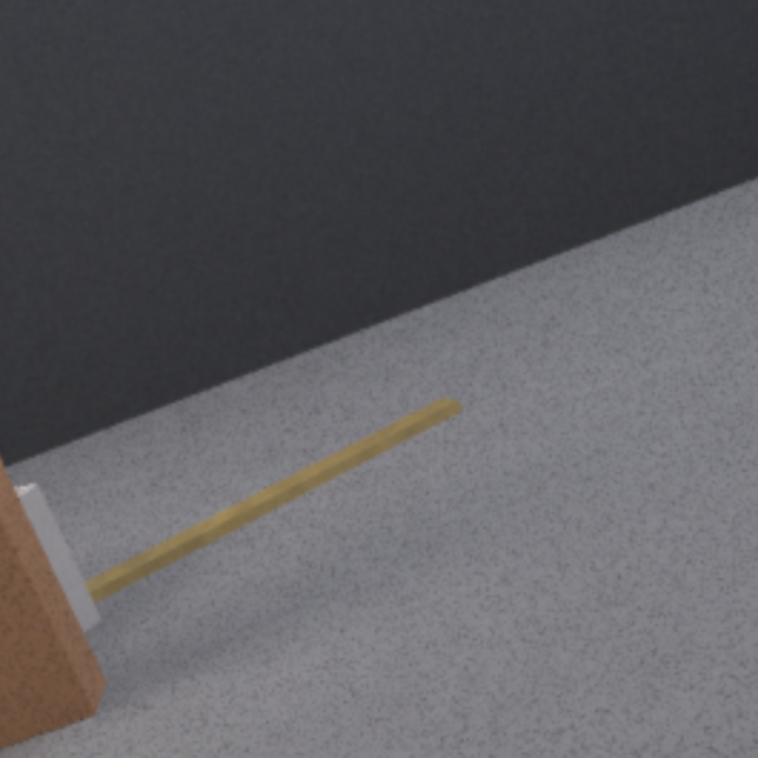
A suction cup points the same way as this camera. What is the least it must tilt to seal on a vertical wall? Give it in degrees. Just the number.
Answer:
14
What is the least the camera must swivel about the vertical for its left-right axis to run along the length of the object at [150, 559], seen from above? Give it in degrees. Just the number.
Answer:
29
